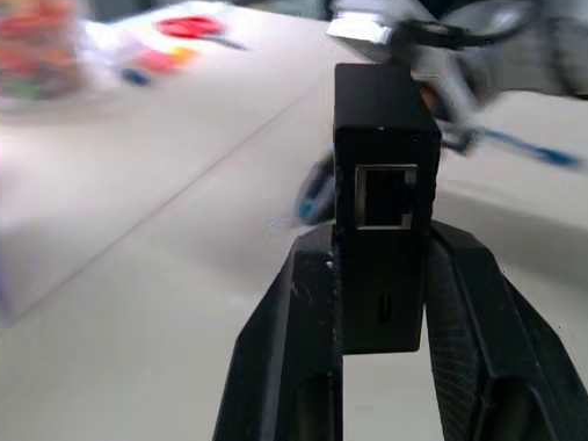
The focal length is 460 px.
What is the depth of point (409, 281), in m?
0.092
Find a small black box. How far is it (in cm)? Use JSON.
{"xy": [386, 134], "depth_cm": 8.4}
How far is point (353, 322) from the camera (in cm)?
9.5
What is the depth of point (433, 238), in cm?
9.0
